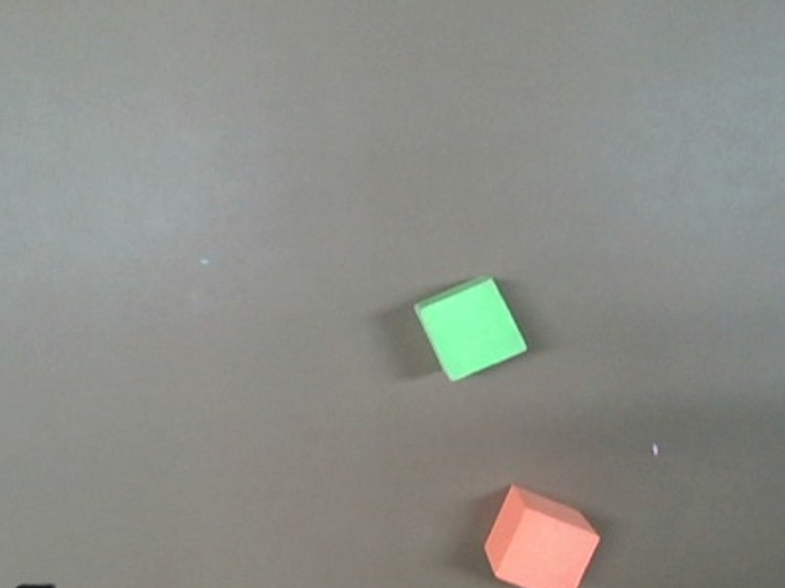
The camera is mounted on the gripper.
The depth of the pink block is 59.0 centimetres.
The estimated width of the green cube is 6.1 centimetres.
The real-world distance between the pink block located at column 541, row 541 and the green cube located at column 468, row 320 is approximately 18.1 centimetres.
